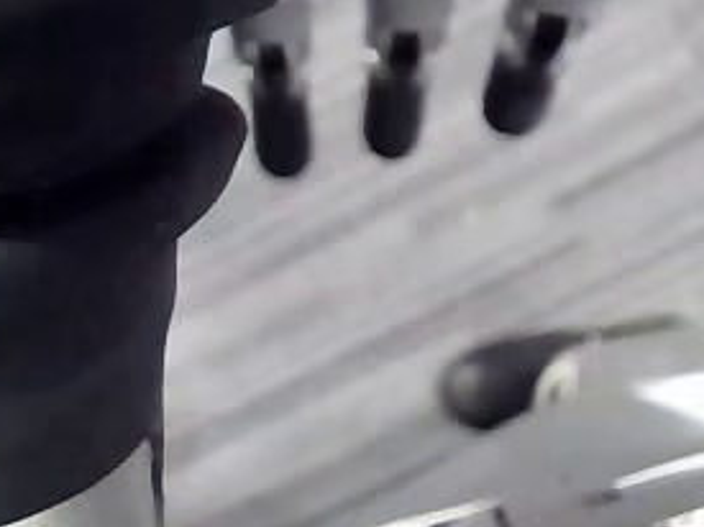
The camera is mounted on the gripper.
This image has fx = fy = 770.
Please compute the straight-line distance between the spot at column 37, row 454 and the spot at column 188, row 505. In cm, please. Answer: approx. 61.6cm
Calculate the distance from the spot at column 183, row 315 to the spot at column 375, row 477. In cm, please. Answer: approx. 20.9cm
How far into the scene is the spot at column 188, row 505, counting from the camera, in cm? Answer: approx. 64.5cm
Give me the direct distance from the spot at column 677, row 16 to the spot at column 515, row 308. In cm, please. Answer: approx. 25.8cm
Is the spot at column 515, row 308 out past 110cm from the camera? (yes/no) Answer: no
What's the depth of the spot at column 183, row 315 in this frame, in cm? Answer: approx. 66.2cm
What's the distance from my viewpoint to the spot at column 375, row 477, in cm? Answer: approx. 61.2cm
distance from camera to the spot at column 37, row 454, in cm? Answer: approx. 6.7cm
